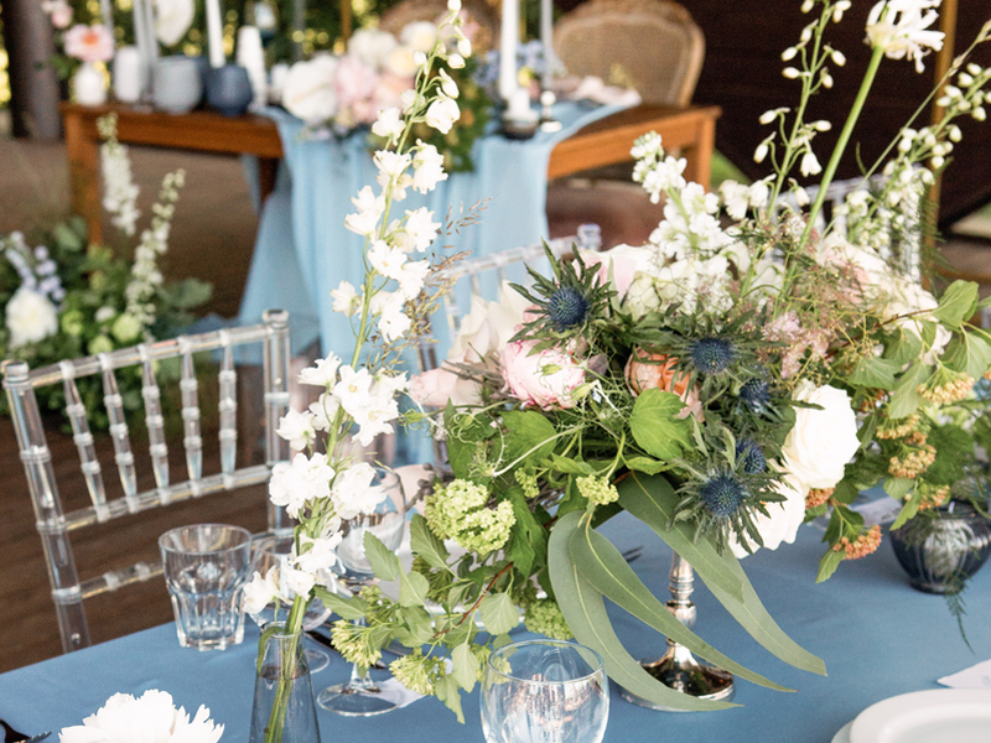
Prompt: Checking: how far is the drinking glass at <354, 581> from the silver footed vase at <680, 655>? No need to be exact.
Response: 0.3 m

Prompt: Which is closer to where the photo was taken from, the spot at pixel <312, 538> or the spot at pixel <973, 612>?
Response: the spot at pixel <312, 538>

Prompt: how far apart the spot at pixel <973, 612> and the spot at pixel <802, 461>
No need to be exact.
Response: 0.3 m

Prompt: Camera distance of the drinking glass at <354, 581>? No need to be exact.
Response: 1.6 m

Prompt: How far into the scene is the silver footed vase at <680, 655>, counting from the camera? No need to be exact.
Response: 1.5 m

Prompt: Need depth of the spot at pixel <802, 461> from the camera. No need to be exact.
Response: 1.4 m

